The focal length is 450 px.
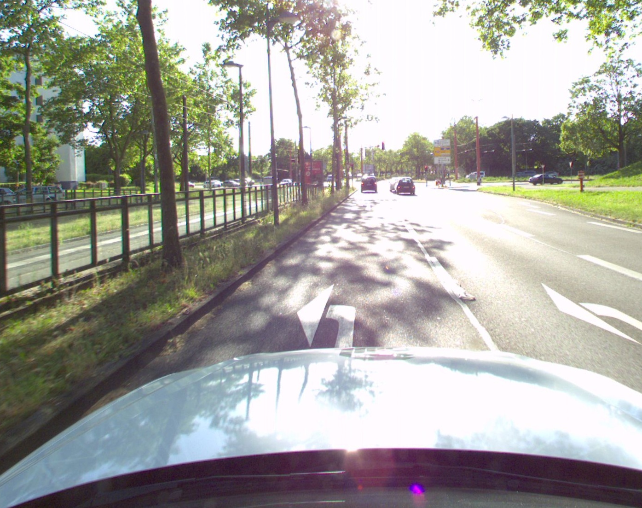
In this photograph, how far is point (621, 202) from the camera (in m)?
16.6

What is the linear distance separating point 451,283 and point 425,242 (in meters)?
4.10

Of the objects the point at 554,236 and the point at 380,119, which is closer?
the point at 554,236

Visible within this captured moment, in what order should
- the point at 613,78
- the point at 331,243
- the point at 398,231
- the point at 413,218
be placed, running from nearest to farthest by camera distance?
the point at 331,243
the point at 398,231
the point at 413,218
the point at 613,78

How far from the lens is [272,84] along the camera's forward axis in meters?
12.6

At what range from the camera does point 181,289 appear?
18.2ft

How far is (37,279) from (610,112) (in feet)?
161

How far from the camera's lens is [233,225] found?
37.4 feet

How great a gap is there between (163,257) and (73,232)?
26.6ft

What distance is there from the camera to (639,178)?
28592 mm

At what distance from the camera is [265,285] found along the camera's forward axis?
21.9 ft

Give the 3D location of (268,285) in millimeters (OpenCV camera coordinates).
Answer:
(-707, 413, 6675)

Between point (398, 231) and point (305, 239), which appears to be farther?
point (398, 231)

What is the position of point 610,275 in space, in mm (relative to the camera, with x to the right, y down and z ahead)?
(4509, 351, 6616)

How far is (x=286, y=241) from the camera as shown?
10232 mm

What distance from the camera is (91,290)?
18.1 ft

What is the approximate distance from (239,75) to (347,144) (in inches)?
1523

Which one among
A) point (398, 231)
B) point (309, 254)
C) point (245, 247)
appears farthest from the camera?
point (398, 231)

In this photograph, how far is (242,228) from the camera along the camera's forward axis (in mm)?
11476

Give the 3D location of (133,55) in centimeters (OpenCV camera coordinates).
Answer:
(-242, -255, 578)

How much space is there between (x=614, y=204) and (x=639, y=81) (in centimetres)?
2926

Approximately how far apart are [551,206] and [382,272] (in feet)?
54.7

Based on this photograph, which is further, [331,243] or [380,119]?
[380,119]
